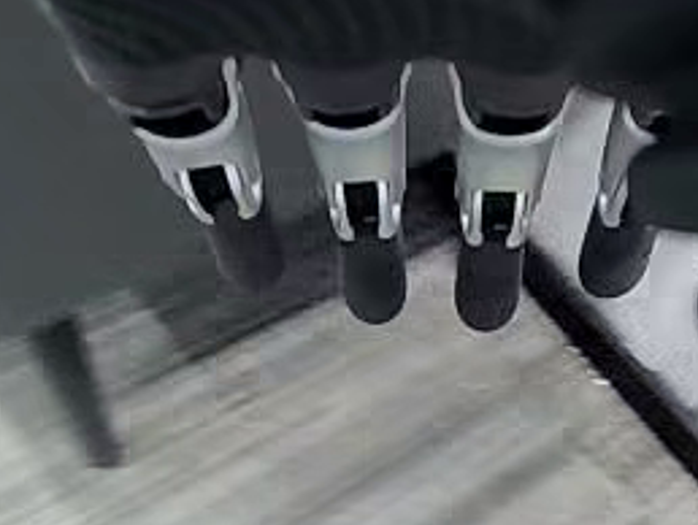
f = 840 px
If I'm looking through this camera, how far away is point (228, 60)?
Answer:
Roughly 127 millimetres.
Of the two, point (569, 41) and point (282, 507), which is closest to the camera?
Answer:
The nearer one is point (569, 41).
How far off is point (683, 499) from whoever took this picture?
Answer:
746 millimetres from the camera.
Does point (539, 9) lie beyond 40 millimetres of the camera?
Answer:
Yes.
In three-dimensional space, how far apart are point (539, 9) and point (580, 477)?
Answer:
My estimate is 740 millimetres.
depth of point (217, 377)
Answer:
771 millimetres from the camera.
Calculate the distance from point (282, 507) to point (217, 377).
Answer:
Best guess: 137 millimetres.
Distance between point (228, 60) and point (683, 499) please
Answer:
About 744 millimetres apart.
